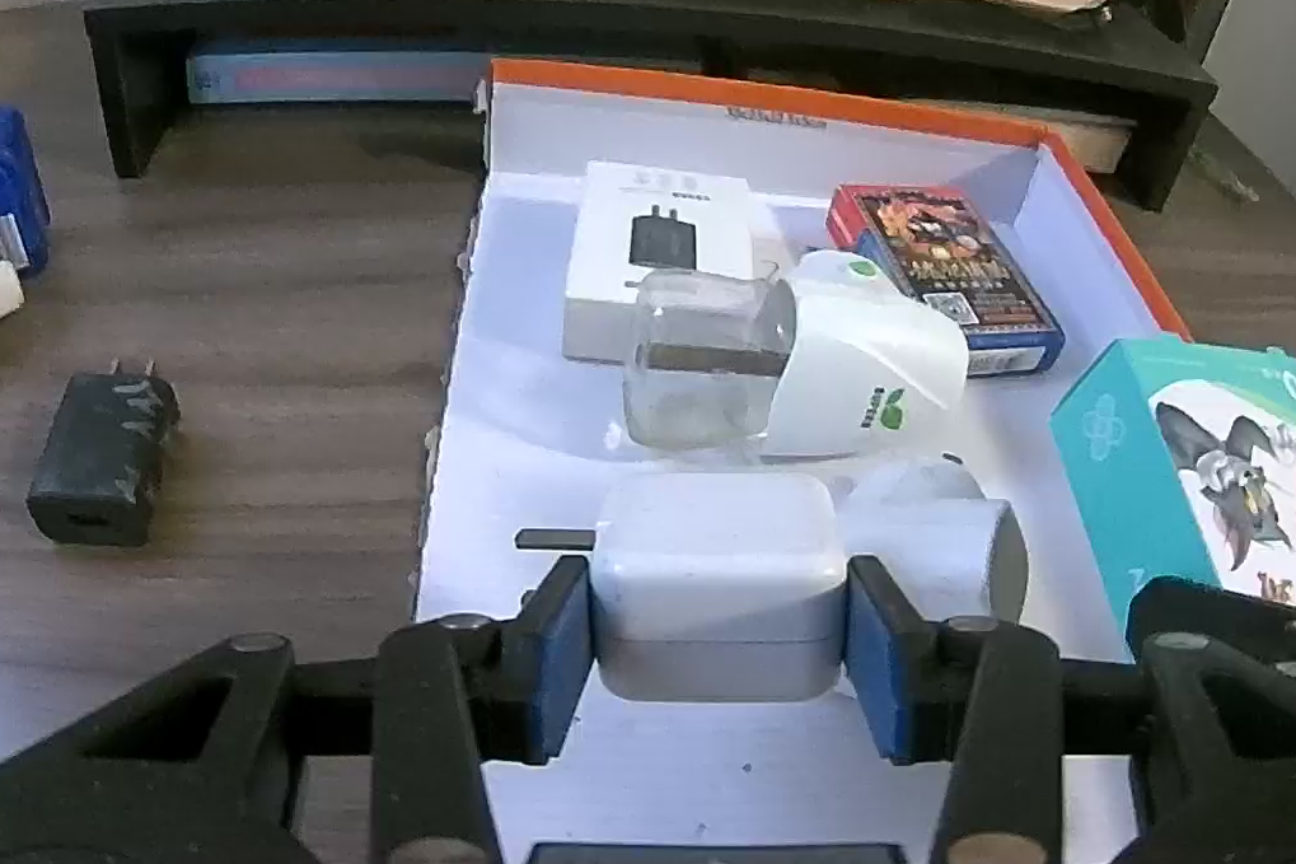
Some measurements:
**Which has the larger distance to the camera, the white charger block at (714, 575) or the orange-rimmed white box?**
For the white charger block at (714, 575) versus the orange-rimmed white box, the deeper object is the orange-rimmed white box.

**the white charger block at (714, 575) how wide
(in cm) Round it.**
Measured across, the white charger block at (714, 575) comes to 4 cm.

